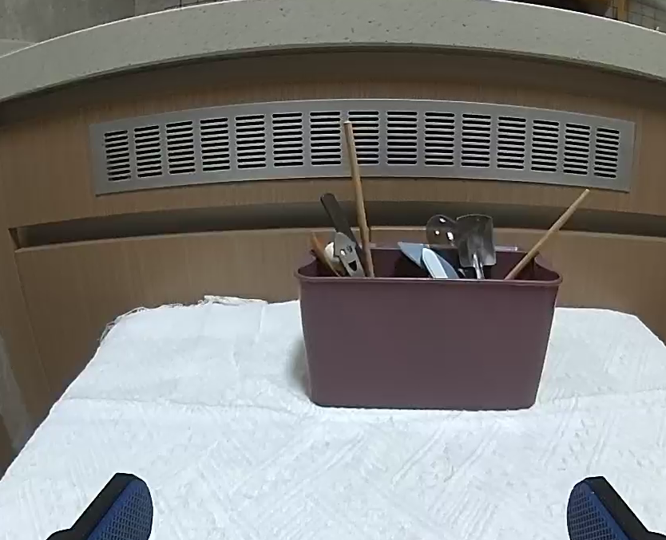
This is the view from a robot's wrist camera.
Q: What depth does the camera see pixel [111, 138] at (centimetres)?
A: About 48.6 cm
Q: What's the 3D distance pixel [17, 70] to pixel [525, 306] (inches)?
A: About 22.1 in
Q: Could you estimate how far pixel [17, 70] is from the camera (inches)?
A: About 17.1 in
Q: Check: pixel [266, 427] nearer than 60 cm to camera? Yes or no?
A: Yes
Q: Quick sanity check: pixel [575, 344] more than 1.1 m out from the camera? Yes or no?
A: No
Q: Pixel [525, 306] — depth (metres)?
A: About 0.321 m
